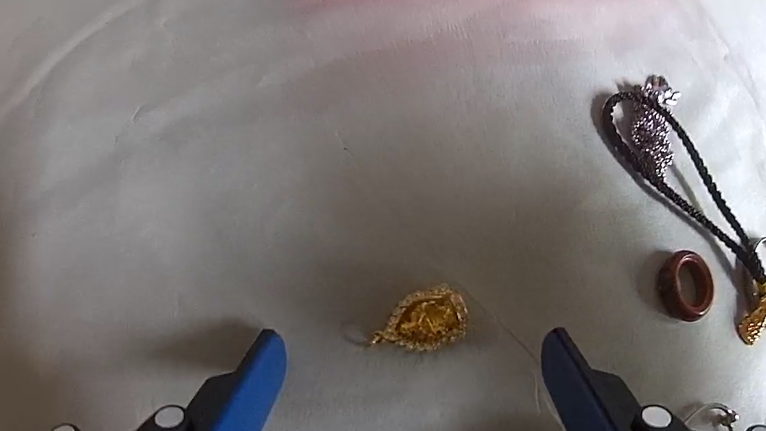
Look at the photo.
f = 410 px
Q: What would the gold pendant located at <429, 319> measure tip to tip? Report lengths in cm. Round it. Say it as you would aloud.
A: Three centimetres.
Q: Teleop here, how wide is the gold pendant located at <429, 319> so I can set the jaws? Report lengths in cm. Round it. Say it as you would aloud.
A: Two centimetres.
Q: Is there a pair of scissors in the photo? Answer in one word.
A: No
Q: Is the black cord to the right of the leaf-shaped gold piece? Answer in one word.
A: Yes
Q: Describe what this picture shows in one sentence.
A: A gripper with two blue-sided fingers is over a pale, shiny surface with a gold leaf-shaped ornament between the fingers, and a reddish-brown ring, a black braided cord and other small metallic trinkets on the right.
